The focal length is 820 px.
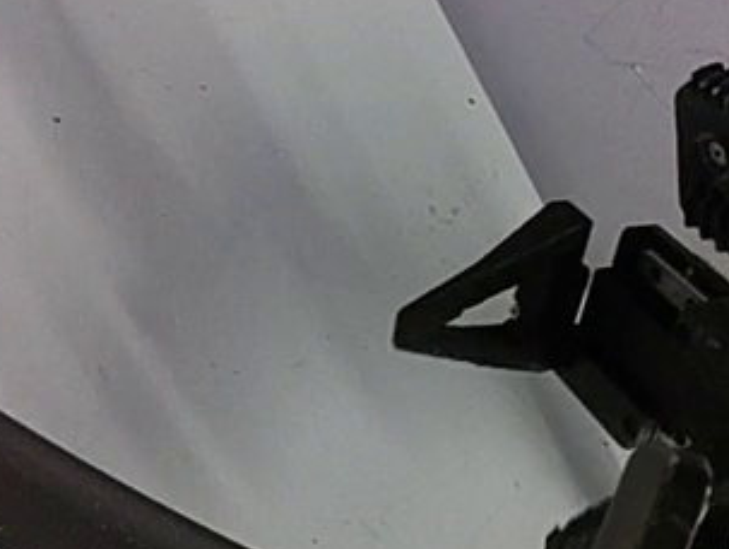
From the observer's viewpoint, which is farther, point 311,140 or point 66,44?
point 311,140

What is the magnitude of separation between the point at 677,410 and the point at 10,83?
0.279 meters

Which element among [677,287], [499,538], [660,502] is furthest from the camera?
[499,538]

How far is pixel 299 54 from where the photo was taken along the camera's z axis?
0.458 metres

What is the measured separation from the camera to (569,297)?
289 millimetres

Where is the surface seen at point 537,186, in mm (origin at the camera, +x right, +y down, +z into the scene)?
(147, -75, 683)

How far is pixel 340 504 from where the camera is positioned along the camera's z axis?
376mm

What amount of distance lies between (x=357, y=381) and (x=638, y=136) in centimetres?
34.8

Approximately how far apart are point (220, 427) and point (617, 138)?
431 mm

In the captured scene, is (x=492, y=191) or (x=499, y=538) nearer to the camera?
(x=499, y=538)

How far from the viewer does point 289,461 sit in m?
0.361

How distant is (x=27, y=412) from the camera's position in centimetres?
27.2

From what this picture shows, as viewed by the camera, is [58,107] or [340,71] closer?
[58,107]

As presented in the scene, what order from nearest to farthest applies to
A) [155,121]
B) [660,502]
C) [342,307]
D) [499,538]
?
[660,502] < [155,121] < [342,307] < [499,538]

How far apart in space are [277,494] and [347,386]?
0.076 m

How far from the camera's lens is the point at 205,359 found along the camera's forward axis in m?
0.344

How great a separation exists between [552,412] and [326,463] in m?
0.237

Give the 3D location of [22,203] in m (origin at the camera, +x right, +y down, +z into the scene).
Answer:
(-0.132, -0.027, 0.296)

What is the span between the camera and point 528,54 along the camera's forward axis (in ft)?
2.078

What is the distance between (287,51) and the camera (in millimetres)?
450

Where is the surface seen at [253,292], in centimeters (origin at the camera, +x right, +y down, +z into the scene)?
(-5.1, 0.8, 37.7)

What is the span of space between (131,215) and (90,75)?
0.212ft

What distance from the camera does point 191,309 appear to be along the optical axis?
1.133 feet
